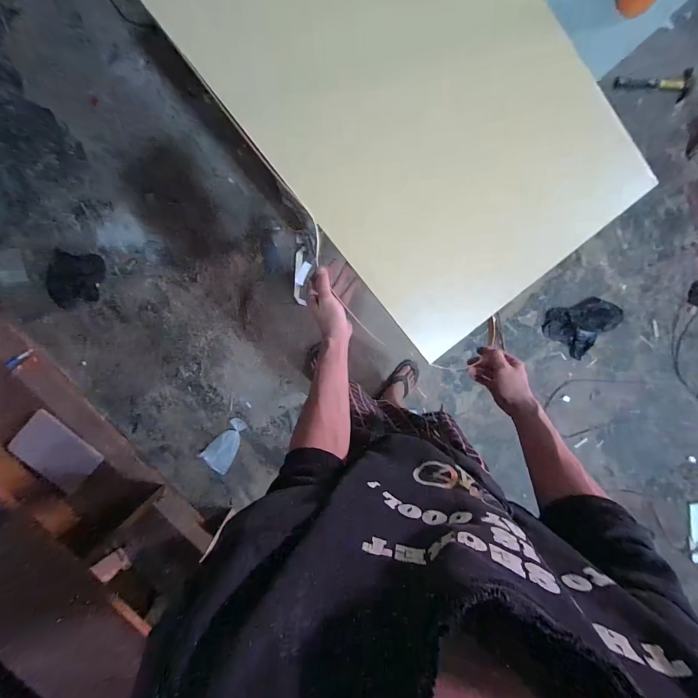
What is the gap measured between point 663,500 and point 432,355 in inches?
69.37

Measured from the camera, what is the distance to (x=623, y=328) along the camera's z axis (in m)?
1.413

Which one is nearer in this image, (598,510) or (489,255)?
(598,510)

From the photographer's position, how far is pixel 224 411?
4.744ft

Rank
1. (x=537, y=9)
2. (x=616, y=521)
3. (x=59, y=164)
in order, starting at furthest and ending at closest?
(x=59, y=164), (x=537, y=9), (x=616, y=521)

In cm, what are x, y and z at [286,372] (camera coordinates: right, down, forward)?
(-28.3, 10.8, 143.0)

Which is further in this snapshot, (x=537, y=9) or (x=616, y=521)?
(x=537, y=9)

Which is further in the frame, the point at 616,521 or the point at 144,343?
the point at 144,343

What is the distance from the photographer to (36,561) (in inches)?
40.64

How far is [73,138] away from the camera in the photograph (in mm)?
1199

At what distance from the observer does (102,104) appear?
1.246 m

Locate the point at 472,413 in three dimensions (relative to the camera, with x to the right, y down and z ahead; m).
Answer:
(0.572, 0.300, 1.448)

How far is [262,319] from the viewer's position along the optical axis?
4.531 ft

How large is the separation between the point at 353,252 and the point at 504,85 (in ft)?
1.177

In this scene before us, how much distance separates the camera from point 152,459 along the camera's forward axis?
1.471 metres

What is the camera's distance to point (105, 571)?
1354mm

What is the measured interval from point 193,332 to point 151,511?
0.889 m

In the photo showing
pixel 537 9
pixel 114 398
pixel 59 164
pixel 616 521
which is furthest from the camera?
pixel 114 398

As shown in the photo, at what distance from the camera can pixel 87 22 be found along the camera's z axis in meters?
1.184

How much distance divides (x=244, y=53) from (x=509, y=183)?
1.579 feet

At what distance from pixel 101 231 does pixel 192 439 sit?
97.0 cm

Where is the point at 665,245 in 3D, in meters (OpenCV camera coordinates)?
(1.420, -0.463, 1.408)

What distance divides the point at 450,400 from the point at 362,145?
1141 mm
